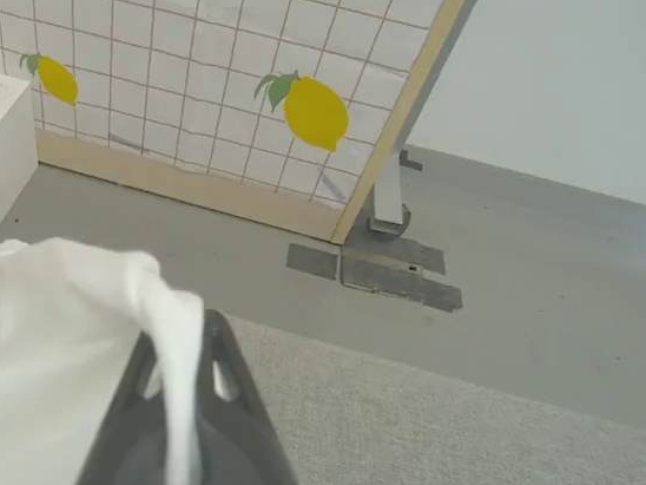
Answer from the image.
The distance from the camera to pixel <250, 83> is seventy centimetres.
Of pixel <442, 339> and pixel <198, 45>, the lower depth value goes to pixel <198, 45>.
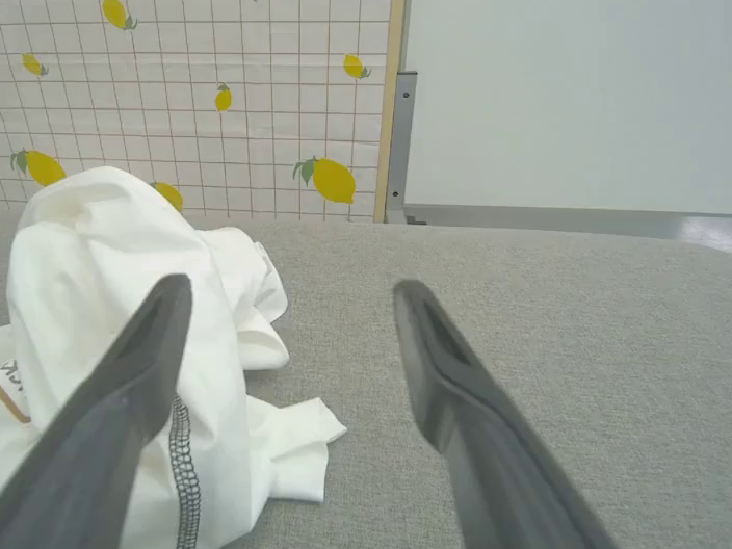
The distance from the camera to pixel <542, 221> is one hundred nineteen centimetres.
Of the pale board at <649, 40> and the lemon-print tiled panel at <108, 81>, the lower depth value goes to the lemon-print tiled panel.
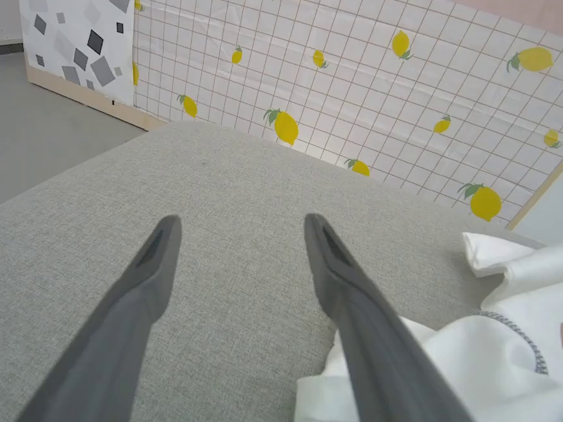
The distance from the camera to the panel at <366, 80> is eighty-five centimetres.
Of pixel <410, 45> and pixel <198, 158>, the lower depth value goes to pixel <198, 158>.
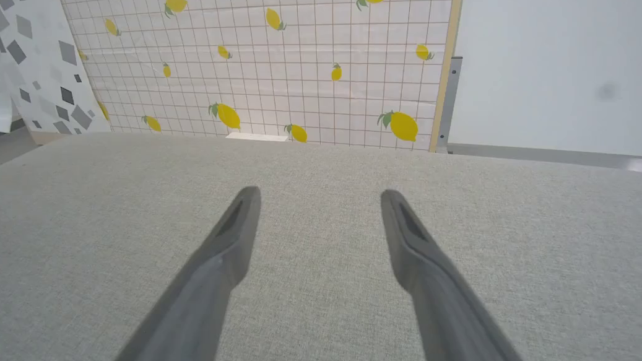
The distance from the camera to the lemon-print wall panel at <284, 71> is ninety centimetres.
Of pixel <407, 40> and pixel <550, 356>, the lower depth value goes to pixel <550, 356>.
